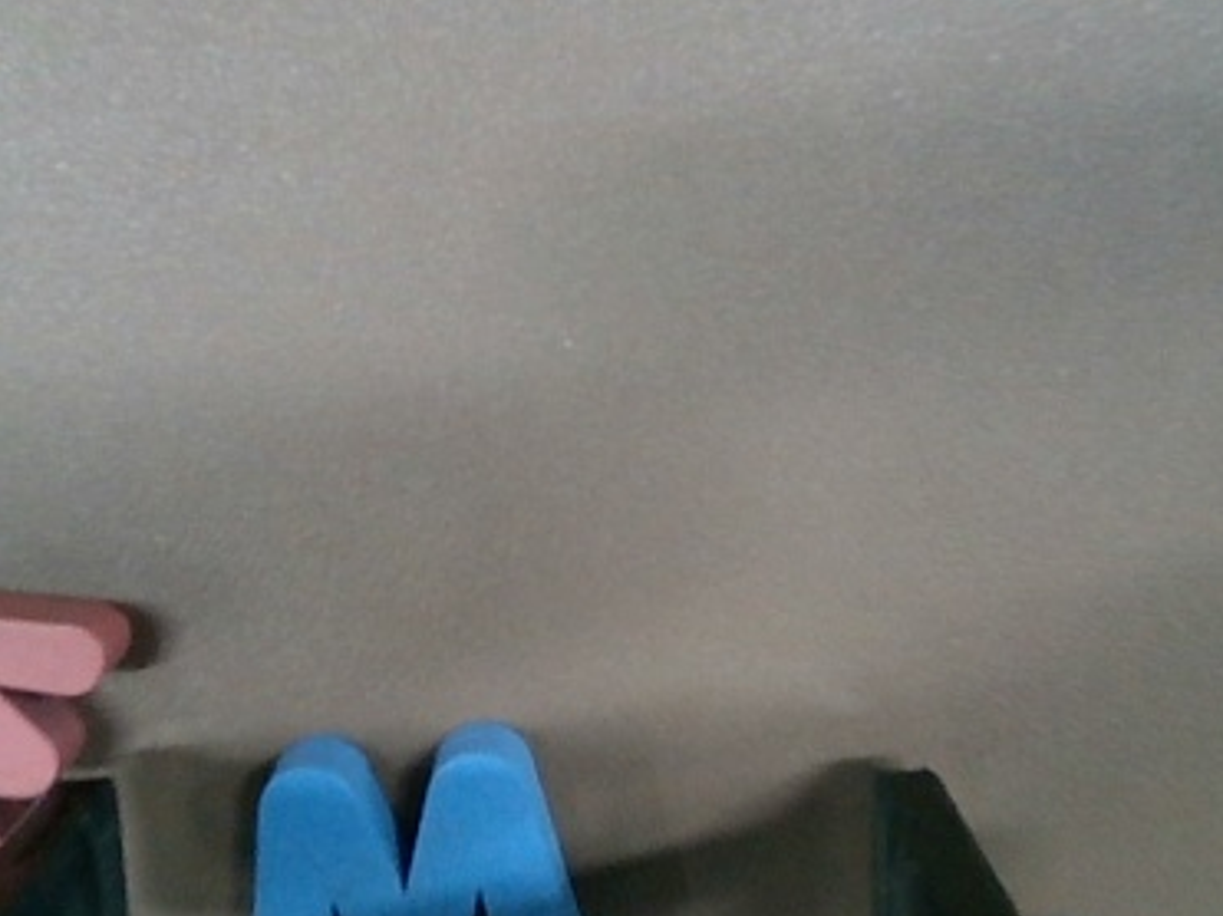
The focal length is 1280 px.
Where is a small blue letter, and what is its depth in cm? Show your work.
Location: (324, 818)
Opposite edges: (256, 882), (562, 861)
Size in the image = √((562 − 256)² + (882 − 861)²) = 307 px
Actual size ≈ 3.5 cm
Distance = focal length × actual size / size in the image = 1280 × 3.5 / 307 = 14.6 cm
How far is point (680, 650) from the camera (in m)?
0.149
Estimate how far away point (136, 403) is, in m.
0.146
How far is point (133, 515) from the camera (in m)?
0.148
